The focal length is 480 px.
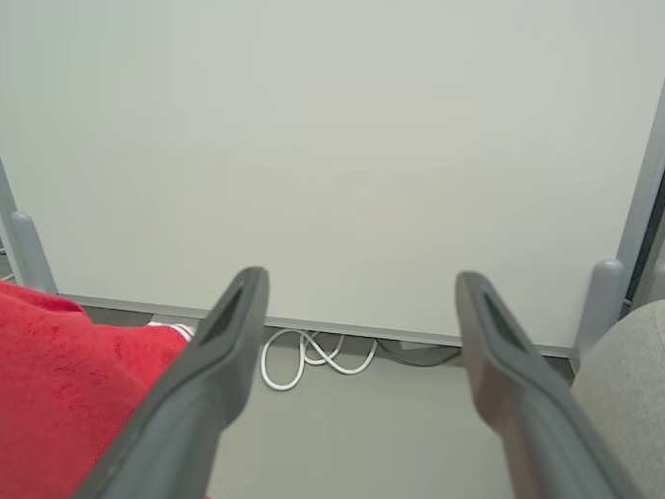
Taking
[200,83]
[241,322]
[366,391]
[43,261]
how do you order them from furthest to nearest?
[43,261] > [366,391] > [200,83] > [241,322]

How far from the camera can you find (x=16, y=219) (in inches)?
33.51

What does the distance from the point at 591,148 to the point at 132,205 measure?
2.260 ft

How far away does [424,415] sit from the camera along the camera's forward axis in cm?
72.2

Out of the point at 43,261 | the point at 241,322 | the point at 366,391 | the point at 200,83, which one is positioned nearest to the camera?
the point at 241,322

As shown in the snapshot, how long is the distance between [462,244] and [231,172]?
0.359 metres

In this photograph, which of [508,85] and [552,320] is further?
[552,320]

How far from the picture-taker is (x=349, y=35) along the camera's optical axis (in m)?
0.596

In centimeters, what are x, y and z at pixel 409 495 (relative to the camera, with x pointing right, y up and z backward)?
(9.9, -32.2, -60.4)

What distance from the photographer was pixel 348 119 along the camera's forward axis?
64.6 centimetres

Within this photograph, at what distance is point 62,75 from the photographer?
0.715 metres

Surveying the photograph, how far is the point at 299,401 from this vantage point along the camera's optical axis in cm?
76.1

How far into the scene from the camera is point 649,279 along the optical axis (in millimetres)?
645

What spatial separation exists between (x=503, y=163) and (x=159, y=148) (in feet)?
1.636

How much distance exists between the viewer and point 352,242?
2.392ft

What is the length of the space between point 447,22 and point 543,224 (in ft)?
0.973

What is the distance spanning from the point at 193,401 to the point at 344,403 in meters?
0.713

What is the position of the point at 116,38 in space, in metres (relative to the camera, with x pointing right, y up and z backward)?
(-0.295, 0.289, -0.670)

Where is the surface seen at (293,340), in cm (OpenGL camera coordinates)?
(-7.3, -17.1, -89.6)

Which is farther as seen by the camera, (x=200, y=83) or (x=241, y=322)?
(x=200, y=83)

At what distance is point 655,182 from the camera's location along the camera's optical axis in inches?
23.12

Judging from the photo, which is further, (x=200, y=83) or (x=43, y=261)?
(x=43, y=261)

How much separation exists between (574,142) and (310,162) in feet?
1.164
